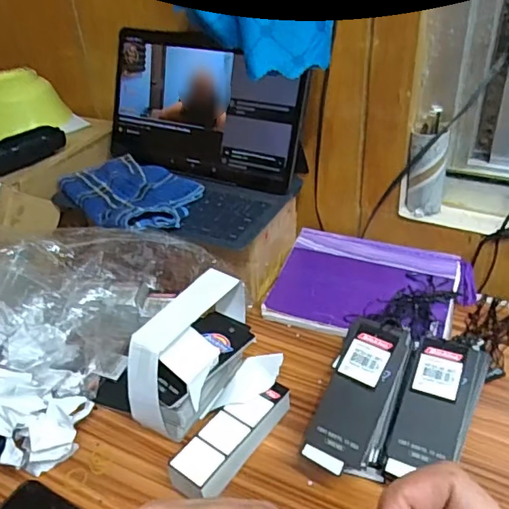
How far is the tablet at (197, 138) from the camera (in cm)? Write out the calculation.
Endpoints: (202, 33), (204, 244)
Real size ≈ 24.8 cm
Size in pixels = sqrt((204 - 202)^2 + (244 - 33)^2) = 211 px
Focal length ≈ 520 px
Distance from the camera = focal length * real size / size in pixels = 520 * 24.8 / 211 = 61.1 cm
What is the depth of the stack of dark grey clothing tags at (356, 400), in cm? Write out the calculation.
Endpoints: (371, 320), (338, 476)
Real size ≈ 13.5 cm
Size in pixels = sqrt((371 - 338)^2 + (476 - 320)^2) = 159 px
Distance from the camera = focal length * real size / size in pixels = 520 * 13.5 / 159 = 44.2 cm
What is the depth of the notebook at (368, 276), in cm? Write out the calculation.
Endpoints: (280, 268), (473, 303)
Real size ≈ 23.1 cm
Size in pixels = sqrt((473 - 280)^2 + (303 - 268)^2) = 196 px
Distance from the camera = focal length * real size / size in pixels = 520 * 23.1 / 196 = 61.3 cm
